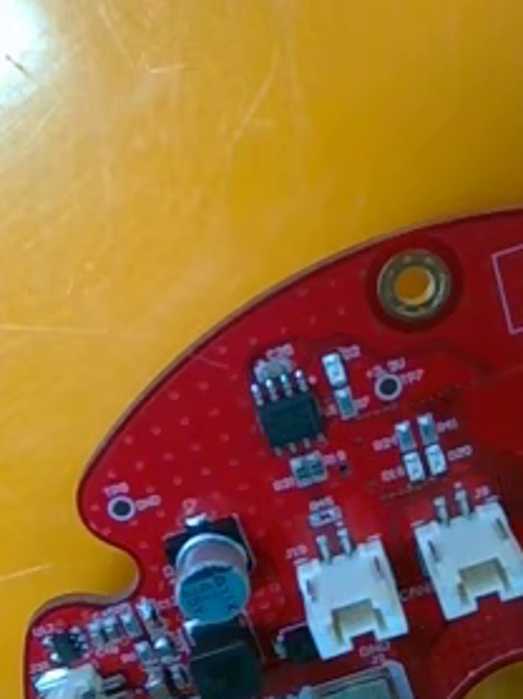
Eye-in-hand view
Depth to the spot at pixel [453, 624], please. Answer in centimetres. Maybe 9.2 centimetres.
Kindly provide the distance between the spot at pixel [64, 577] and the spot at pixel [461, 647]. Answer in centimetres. They're about 4.1 centimetres apart.
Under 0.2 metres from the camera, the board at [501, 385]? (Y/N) Y
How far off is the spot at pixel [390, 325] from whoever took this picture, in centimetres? I'd say 8.1 centimetres.
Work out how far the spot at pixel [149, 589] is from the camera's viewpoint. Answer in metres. Its depth is about 0.088 metres.
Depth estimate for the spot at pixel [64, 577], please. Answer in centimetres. The depth is 10.2 centimetres.
